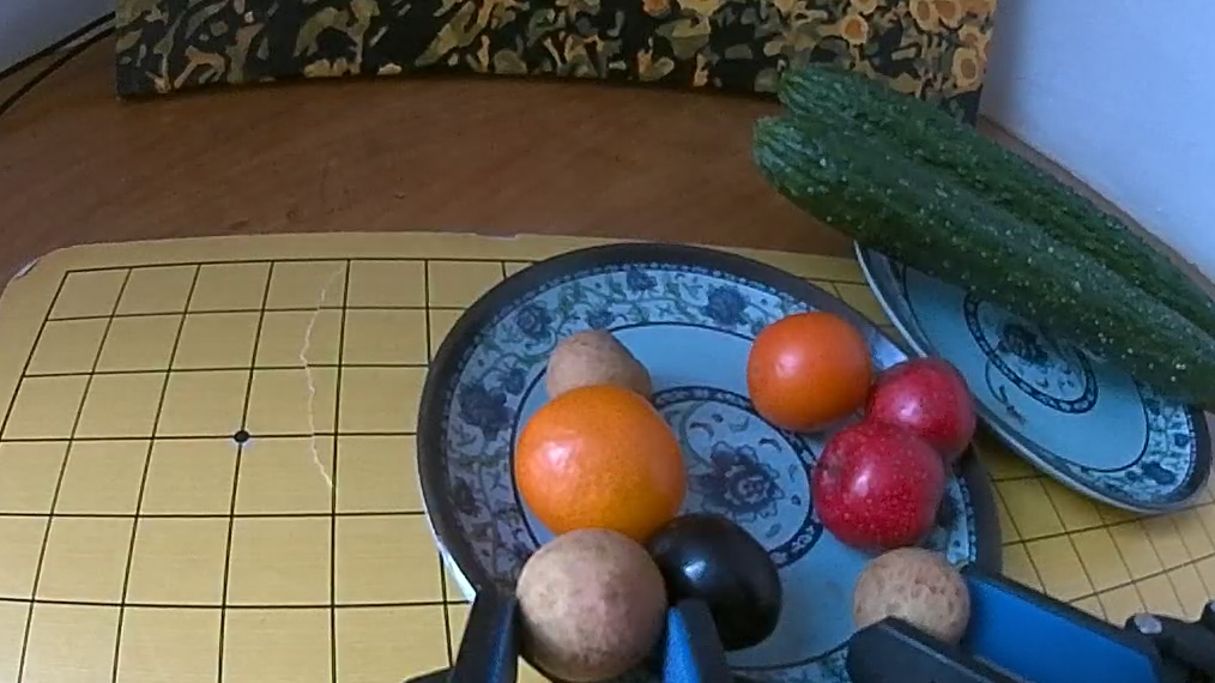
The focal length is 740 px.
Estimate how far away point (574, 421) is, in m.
0.142
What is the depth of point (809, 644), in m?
0.153
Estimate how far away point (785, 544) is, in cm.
16.9
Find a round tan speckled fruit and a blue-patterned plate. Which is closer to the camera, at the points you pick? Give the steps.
Round tan speckled fruit: at (590, 593), depth ≈ 11.3 cm
Blue-patterned plate: at (683, 307), depth ≈ 21.3 cm
Comparison: 11.3 < 21.3
Closer to the camera: round tan speckled fruit
